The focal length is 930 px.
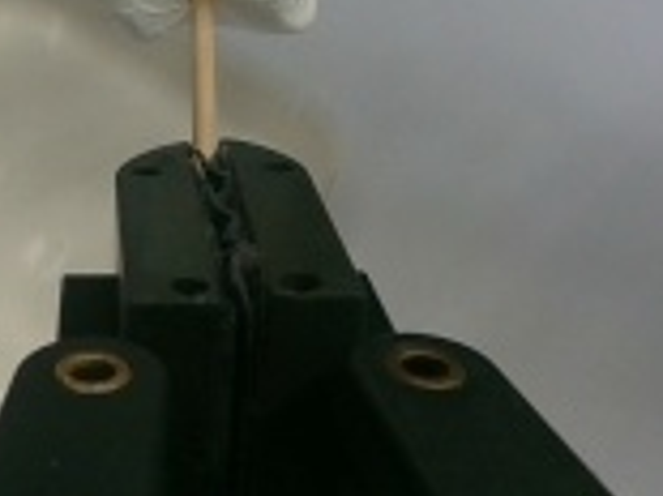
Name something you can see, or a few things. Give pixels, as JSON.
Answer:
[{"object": "skewer", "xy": [198, 66]}]

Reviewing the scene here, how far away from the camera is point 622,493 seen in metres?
0.23

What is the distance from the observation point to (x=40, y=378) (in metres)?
0.07

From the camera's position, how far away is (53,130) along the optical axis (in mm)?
266

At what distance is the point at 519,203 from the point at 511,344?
5.9cm

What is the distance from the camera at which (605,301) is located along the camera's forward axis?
27.7cm

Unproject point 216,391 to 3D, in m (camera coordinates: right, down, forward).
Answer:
(-0.010, 0.012, 0.079)

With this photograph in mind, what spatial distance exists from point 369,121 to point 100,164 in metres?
0.09

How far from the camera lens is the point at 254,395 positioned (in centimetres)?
8.0

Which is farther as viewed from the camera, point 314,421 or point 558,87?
point 558,87

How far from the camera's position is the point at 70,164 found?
0.844 ft

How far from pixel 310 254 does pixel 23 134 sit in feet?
0.66

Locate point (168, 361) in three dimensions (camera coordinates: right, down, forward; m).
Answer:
(-0.014, 0.010, 0.078)

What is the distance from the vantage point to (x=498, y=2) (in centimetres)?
39.1

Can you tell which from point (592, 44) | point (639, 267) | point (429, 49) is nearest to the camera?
point (639, 267)

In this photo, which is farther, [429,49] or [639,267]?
[429,49]

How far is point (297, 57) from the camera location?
0.33m
